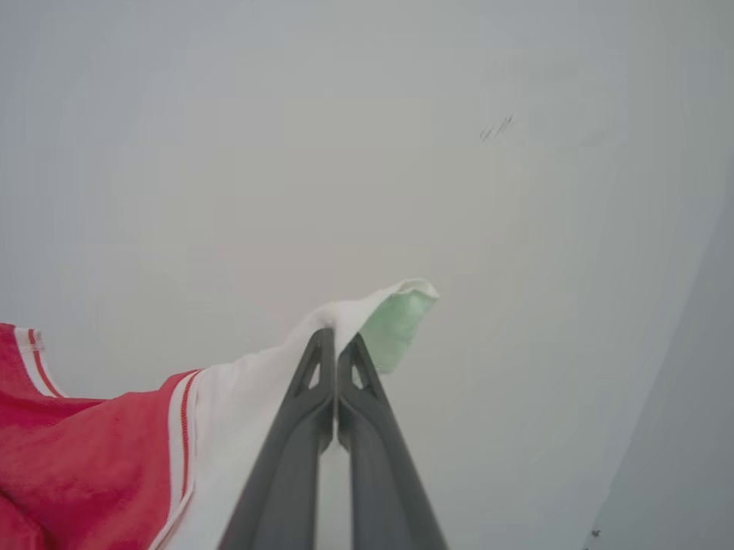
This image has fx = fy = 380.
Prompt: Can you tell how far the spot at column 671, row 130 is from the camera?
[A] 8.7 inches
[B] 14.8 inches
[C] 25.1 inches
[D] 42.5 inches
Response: [B]

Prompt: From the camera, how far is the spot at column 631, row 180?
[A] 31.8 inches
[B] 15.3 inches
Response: [B]

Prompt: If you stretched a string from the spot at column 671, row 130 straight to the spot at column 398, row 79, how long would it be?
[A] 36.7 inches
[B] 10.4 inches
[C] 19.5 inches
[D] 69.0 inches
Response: [B]

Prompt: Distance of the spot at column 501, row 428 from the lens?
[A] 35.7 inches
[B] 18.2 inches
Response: [B]

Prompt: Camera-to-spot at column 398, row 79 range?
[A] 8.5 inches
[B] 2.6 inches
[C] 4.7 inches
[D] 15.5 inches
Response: [D]

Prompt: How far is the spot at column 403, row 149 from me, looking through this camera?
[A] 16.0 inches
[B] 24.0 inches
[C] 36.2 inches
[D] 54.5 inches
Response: [A]

